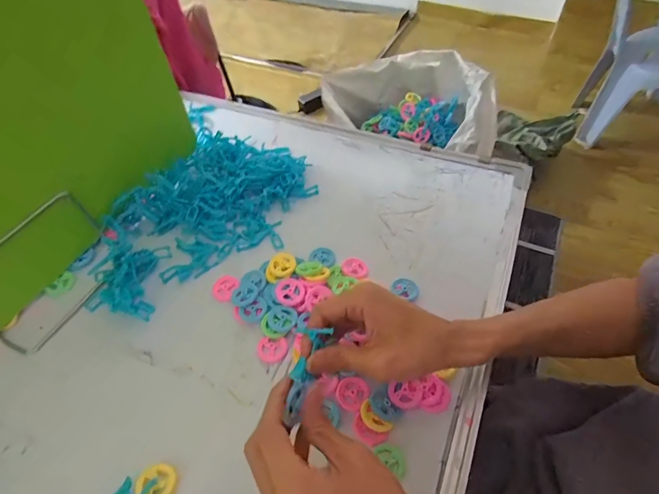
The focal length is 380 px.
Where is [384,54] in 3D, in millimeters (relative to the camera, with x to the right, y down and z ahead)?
(258, -903, 1795)

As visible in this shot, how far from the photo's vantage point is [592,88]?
4.487 feet

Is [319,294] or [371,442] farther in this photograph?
[319,294]

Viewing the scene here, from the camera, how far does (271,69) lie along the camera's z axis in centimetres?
163.2

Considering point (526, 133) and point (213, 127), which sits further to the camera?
point (526, 133)

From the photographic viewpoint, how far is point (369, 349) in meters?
0.274

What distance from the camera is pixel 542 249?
3.476 ft

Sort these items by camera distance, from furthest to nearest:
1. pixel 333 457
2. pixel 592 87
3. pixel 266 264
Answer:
1. pixel 592 87
2. pixel 266 264
3. pixel 333 457

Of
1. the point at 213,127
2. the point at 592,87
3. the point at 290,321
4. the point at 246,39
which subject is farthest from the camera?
the point at 246,39

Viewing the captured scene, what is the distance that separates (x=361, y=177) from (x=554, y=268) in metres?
0.782

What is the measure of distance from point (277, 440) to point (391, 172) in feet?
1.275

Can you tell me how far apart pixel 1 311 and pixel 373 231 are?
48.6cm

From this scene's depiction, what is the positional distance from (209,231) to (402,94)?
548 millimetres

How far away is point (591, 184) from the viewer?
1.160m

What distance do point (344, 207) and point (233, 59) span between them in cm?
148.3

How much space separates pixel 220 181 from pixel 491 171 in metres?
0.364

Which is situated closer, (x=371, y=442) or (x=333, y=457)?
(x=333, y=457)

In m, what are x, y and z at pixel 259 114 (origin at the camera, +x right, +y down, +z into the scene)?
(-0.116, -0.219, 0.631)

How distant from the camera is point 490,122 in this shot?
0.694 meters

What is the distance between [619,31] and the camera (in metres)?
1.156

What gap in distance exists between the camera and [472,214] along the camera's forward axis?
477mm

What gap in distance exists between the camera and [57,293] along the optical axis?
1.414 feet

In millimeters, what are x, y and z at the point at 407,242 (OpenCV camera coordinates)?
(92, -6, 454)
